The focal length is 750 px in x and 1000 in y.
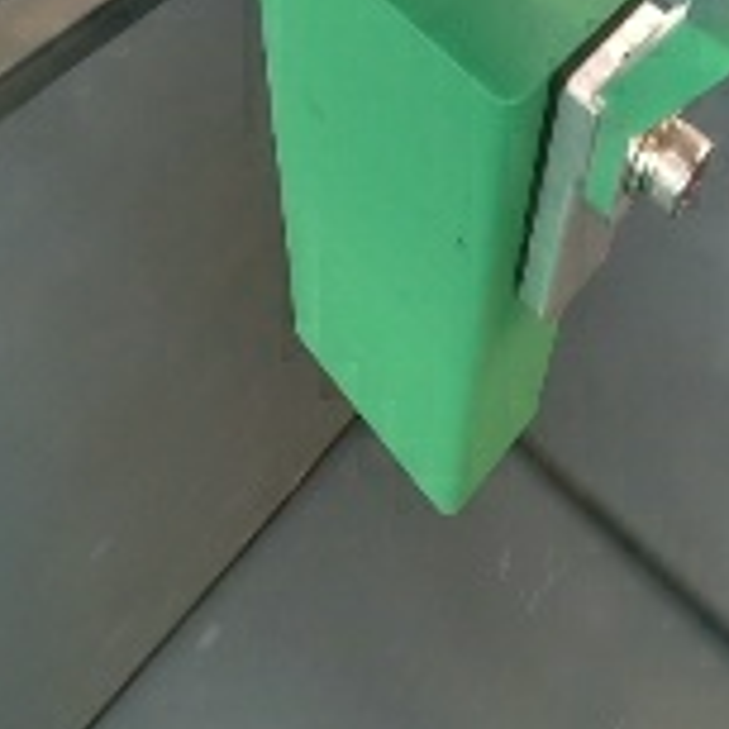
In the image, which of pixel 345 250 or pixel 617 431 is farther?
pixel 617 431

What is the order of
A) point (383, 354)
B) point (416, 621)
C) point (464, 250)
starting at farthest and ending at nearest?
1. point (416, 621)
2. point (383, 354)
3. point (464, 250)

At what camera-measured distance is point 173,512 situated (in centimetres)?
40.1

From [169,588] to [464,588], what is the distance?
0.518 ft

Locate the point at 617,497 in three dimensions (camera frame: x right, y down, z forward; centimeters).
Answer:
(13.9, 5.5, 41.3)

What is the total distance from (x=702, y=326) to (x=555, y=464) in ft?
0.327

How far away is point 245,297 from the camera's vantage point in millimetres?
416

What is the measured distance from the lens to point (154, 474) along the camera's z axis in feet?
1.298

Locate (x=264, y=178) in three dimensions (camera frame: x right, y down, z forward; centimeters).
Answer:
(-5.6, -7.9, 41.9)

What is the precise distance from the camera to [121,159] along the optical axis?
380 mm

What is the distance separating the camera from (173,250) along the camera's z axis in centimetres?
39.5

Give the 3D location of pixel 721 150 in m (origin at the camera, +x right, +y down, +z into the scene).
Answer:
(0.188, -0.084, 0.380)

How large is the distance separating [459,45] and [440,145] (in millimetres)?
14

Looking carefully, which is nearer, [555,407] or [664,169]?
[664,169]

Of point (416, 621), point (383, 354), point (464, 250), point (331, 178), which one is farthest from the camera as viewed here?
point (416, 621)

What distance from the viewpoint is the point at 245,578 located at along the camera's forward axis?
422 mm

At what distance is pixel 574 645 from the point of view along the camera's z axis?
397 mm

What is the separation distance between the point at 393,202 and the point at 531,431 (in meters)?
0.315

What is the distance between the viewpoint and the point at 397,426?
0.191 meters

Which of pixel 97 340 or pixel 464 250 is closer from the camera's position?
pixel 464 250

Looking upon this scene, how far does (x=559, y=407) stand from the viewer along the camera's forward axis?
16.87 inches

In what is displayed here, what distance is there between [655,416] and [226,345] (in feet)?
0.769

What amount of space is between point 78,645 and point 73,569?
29 mm
